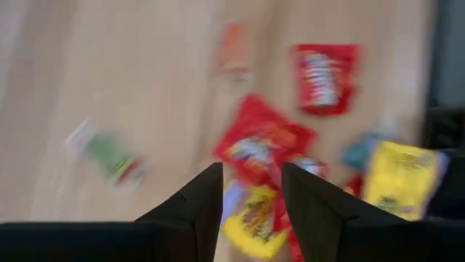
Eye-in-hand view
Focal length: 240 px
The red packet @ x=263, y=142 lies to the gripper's right.
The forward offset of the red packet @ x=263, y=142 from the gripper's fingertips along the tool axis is eleven centimetres.
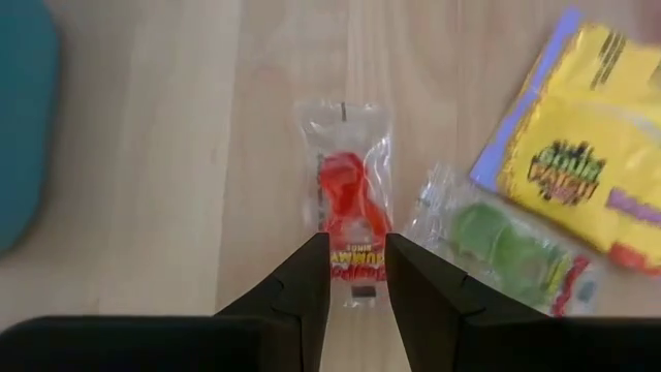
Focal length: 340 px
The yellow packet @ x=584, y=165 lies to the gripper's right.
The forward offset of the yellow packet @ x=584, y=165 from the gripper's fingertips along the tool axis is two centimetres.
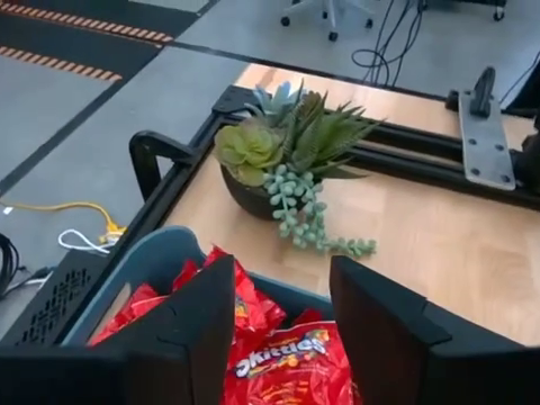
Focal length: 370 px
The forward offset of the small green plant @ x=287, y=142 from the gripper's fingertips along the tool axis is twenty-one centimetres.
